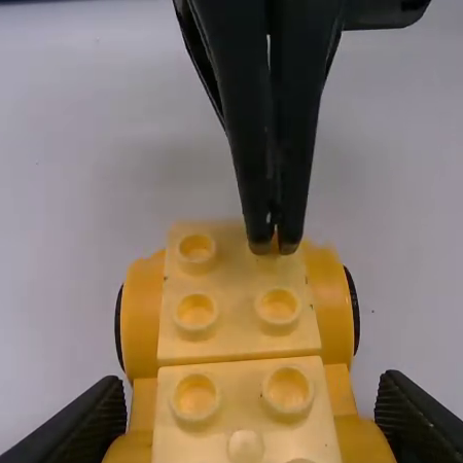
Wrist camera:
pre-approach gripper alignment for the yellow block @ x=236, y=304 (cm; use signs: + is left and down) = +0.4, -2.5
